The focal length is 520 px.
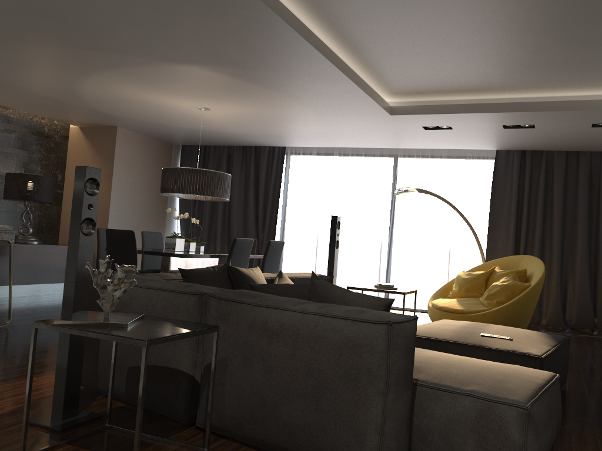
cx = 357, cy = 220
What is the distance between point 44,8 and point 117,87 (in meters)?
1.98

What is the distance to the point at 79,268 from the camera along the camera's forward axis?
101 inches

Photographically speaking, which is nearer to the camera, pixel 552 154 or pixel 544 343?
pixel 544 343

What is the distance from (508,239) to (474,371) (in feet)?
17.4

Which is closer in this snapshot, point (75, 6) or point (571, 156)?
point (75, 6)

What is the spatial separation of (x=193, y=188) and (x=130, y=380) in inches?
133

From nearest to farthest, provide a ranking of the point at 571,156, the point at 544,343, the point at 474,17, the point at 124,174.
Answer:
the point at 544,343
the point at 474,17
the point at 571,156
the point at 124,174

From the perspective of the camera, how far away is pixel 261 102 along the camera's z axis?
5.81 meters

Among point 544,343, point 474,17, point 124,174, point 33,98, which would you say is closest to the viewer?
point 544,343

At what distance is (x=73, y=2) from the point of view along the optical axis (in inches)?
140

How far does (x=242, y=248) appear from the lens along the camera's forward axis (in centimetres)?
552

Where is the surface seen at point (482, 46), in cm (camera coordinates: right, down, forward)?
(104, -144, 428)

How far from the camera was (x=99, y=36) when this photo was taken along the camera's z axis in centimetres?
416

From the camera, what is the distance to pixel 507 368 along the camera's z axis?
258 centimetres

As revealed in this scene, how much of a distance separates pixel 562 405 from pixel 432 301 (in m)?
2.73

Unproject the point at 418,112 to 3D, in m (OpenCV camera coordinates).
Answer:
(0.69, -1.22, 5.86)

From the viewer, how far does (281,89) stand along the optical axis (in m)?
5.26

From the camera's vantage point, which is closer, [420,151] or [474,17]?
[474,17]

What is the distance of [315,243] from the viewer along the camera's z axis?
864 centimetres

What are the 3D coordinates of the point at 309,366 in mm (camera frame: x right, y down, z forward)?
(-205, 619, 2184)

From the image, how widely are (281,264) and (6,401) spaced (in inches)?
237

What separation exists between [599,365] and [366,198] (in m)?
4.50

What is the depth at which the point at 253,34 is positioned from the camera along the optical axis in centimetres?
390
